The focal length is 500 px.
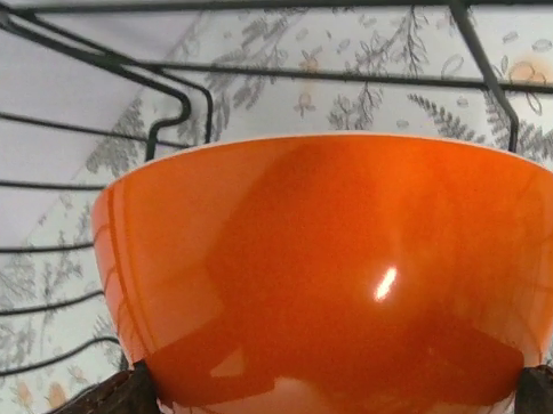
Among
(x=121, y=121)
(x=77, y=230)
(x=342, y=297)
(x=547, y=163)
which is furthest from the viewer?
(x=77, y=230)

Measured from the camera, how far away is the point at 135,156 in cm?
29.3

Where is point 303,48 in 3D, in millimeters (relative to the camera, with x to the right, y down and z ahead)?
(13, -74, 230)

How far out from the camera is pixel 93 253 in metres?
0.313

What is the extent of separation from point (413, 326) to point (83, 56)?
20.4 centimetres

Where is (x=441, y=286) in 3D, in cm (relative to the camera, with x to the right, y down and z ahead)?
(2.6, 1.3, 7.6)

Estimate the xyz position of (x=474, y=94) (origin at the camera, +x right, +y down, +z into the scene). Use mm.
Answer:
(77, -44, 186)

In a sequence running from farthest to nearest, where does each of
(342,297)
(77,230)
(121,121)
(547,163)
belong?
(77,230), (121,121), (547,163), (342,297)

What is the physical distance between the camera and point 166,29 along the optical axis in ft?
0.866

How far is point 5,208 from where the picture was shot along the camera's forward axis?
1.047 ft

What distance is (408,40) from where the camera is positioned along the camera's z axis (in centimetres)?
20.2

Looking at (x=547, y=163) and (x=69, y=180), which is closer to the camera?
(x=547, y=163)

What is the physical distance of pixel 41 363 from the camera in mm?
343

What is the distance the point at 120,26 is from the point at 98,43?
13mm

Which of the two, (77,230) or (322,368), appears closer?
(322,368)

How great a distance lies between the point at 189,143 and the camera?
26.9 cm

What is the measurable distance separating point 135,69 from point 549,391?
25.2 centimetres

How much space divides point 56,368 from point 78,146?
0.480 feet

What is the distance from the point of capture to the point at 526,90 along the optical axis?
6.91 inches

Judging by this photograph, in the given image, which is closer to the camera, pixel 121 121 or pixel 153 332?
pixel 153 332

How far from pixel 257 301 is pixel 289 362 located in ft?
0.037

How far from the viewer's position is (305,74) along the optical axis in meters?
0.230

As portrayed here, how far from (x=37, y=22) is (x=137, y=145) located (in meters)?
0.087
